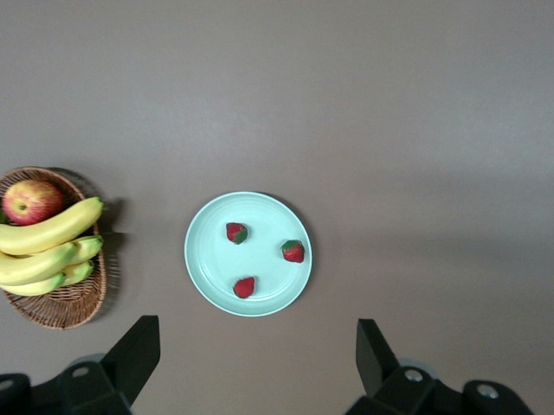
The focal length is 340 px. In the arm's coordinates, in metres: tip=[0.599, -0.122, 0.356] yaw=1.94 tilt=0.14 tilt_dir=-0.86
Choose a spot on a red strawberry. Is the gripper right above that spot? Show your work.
Red strawberry: at (293, 250)
Spot straight below the gripper: (302, 223)
Gap right in the image ≈ -0.013 m
Gap up in the image ≈ -0.040 m
Image right, in the arm's axes = (cos(yaw), sin(yaw)) = (cos(1.94), sin(1.94)) = (-0.361, 0.933)
Image up, in the arm's axes = (-sin(yaw), cos(yaw)) = (-0.933, -0.361)
Move = gap right · image right + gap up · image up = -0.013 · (-0.361, 0.933) + (-0.040) · (-0.933, -0.361) = (0.042, 0.002) m
Goal = tip + move = (0.599, -0.122) + (0.042, 0.002) = (0.641, -0.120) m
Distance to move = √(0.042² + 0.002²) = 0.042 m
Lined up (within 0.02 m)? 0.042 ≥ 0.02, so no
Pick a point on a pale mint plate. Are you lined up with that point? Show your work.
Pale mint plate: at (216, 261)
Spot straight below the gripper: (302, 223)
Gap right in the image ≈ -0.139 m
Gap up in the image ≈ -0.068 m
Image right, in the arm's axes = (cos(yaw), sin(yaw)) = (cos(1.94), sin(1.94)) = (-0.361, 0.933)
Image up, in the arm's axes = (-sin(yaw), cos(yaw)) = (-0.933, -0.361)
Move = gap right · image right + gap up · image up = -0.139 · (-0.361, 0.933) + (-0.068) · (-0.933, -0.361) = (0.114, -0.105) m
Goal = tip + move = (0.599, -0.122) + (0.114, -0.105) = (0.713, -0.227) m
Distance to move = √(0.114² + (-0.105)²) = 0.155 m
Lined up (within 0.02 m)? 0.155 ≥ 0.02, so no
